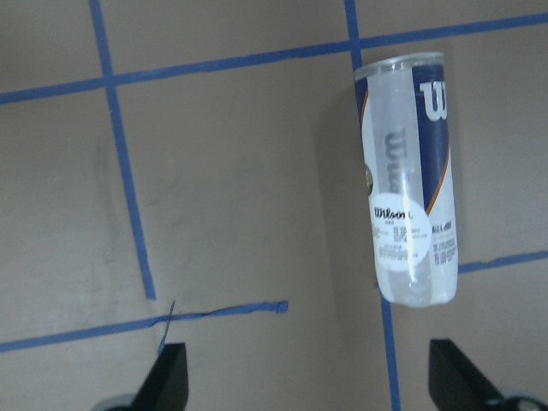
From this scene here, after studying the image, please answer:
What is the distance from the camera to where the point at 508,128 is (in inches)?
16.03

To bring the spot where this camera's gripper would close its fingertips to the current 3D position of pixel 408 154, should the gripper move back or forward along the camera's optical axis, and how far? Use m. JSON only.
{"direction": "forward", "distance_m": 0.179}

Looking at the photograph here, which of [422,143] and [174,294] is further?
[174,294]

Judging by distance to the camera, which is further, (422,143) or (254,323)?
(254,323)

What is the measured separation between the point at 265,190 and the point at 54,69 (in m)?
0.228

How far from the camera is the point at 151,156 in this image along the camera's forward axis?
38.8cm

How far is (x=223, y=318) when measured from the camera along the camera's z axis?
1.358ft

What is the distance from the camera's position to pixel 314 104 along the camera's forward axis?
0.392 m

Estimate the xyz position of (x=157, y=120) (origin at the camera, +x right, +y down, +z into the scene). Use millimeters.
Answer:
(-114, -84, 384)

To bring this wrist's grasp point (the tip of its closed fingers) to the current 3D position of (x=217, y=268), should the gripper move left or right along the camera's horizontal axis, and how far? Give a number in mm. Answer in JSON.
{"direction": "left", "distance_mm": 71}

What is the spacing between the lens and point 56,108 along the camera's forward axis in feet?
1.234

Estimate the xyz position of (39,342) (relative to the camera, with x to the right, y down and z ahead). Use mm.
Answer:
(-240, 138, 404)

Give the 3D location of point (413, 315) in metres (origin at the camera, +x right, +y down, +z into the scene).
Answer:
(0.150, 0.117, 0.428)

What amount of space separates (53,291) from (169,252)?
122 millimetres

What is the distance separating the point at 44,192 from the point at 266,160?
0.218m

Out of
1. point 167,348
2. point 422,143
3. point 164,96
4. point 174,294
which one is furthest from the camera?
point 174,294

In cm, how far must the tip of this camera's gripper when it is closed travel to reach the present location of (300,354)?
28.3

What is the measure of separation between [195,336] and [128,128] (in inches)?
8.74

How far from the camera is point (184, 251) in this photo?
0.402 m

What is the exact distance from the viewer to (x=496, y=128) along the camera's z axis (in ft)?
1.334

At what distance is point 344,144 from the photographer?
0.400 metres

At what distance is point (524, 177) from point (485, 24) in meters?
0.161

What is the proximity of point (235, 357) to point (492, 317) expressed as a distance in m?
0.282

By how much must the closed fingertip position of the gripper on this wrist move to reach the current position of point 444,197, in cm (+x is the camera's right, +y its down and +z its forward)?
(13.5, -6.6, 18.3)

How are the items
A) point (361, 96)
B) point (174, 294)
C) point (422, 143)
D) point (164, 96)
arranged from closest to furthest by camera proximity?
1. point (422, 143)
2. point (361, 96)
3. point (164, 96)
4. point (174, 294)

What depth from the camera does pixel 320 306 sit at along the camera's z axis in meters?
0.419
